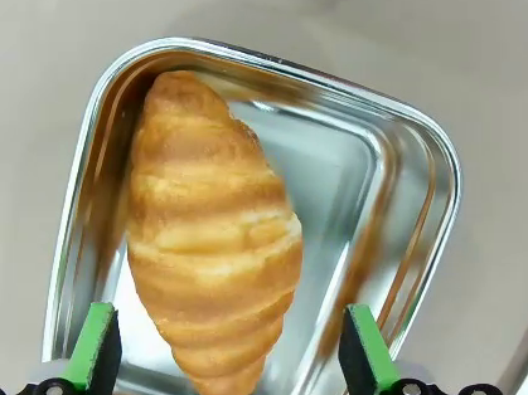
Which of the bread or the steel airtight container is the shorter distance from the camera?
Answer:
the bread
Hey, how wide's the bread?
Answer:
~6.7 centimeters
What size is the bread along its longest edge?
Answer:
~10.8 centimeters
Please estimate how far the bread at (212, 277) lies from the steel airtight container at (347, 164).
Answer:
~7.7 centimeters
